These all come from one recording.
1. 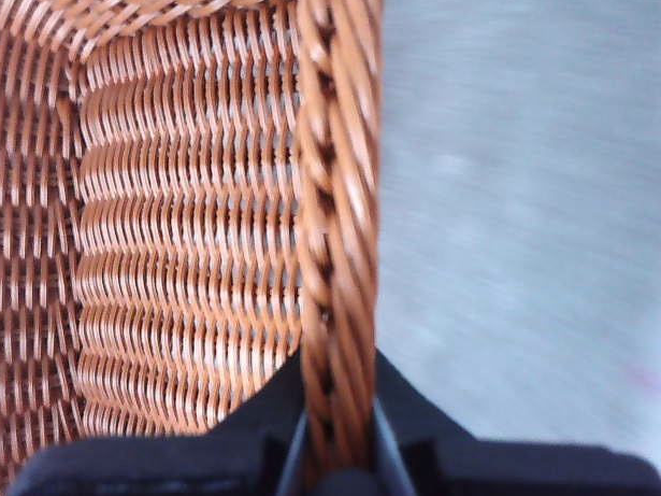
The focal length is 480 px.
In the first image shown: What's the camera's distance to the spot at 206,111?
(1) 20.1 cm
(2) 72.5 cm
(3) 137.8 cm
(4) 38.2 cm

1

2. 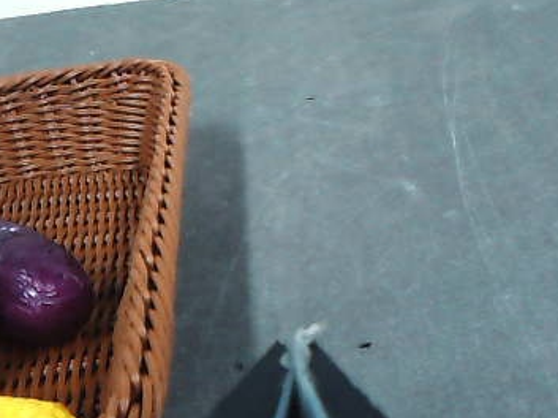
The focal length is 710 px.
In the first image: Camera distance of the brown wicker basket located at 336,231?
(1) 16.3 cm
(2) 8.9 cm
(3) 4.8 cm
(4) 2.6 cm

2

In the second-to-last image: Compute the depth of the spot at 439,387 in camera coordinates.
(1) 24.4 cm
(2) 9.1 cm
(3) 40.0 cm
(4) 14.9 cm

1

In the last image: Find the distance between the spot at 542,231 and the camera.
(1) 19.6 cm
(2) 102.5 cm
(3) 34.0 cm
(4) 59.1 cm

3

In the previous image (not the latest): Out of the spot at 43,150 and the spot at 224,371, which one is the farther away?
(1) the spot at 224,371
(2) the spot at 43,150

2

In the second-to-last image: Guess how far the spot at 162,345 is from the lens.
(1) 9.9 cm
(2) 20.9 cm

2

